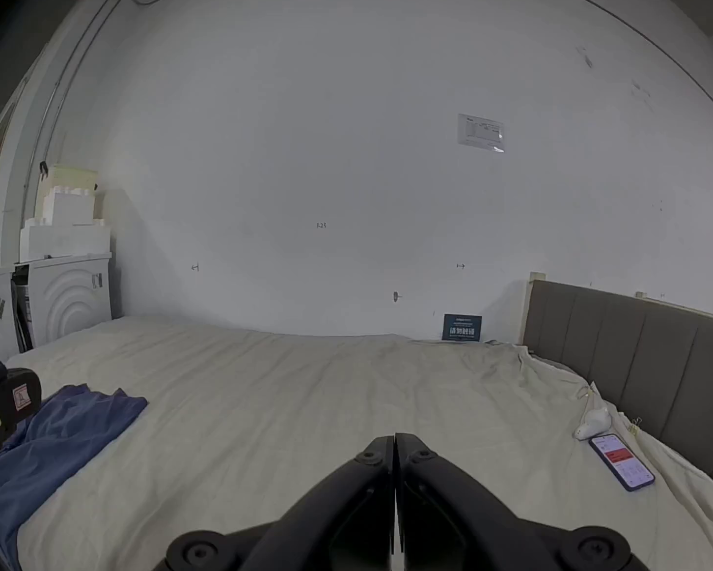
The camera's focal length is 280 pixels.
In camera coordinates, point <413, 136> has a depth of 110.7 cm.
The Euclidean distance from point <407, 244> to point <191, 294> measures 106.6 cm.
The range from the camera to point <488, 265> is 112.4 cm.
The scene depth at point <200, 214> is 123.0 cm.
Relative to the camera, point <407, 244> sits at a depth of 115.3 cm.
